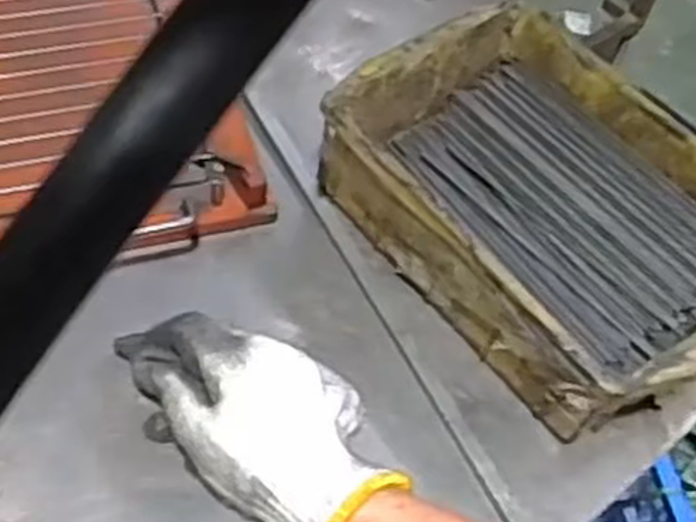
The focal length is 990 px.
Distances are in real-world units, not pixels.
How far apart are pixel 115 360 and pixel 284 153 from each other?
18.2cm

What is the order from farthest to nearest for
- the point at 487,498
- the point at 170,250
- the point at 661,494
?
the point at 661,494 → the point at 170,250 → the point at 487,498

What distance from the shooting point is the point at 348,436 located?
521 mm

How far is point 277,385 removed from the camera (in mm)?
486

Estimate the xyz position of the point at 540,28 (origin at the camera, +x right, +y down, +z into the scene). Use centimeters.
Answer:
(12.4, -15.3, 65.6)

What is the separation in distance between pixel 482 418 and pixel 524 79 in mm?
241

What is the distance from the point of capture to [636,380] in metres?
0.50

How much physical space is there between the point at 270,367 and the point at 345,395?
1.79 inches

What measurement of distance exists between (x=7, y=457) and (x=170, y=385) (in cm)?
9.2

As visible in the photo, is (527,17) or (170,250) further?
(527,17)

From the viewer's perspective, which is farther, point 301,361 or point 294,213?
point 294,213

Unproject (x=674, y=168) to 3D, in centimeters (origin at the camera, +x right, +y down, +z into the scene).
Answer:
(19.4, -5.6, 61.3)

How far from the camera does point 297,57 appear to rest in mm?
706

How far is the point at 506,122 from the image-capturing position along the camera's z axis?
2.149 ft

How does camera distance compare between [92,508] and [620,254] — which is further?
[620,254]

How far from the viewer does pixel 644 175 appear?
620mm

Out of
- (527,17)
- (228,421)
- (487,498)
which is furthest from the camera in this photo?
(527,17)

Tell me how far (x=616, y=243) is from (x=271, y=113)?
0.23 meters

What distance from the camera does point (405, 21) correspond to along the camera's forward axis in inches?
29.23

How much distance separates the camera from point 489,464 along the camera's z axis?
53.1cm

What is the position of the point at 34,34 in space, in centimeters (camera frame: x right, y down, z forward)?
(-21.7, -15.7, 66.4)

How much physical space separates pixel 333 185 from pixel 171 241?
108mm

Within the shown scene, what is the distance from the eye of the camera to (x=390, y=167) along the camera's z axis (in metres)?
0.55
